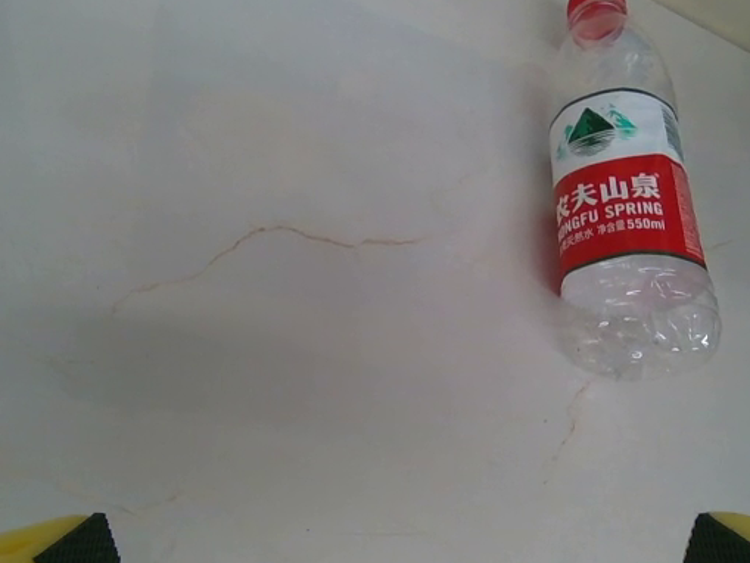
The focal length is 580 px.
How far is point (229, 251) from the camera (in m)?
0.217
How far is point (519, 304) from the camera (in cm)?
26.9
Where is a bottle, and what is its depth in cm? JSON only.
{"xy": [640, 302], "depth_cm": 23.7}
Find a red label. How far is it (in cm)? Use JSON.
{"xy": [619, 207], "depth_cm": 24.9}
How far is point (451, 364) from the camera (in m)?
0.240
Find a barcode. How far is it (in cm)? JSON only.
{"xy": [672, 133], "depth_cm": 27.2}
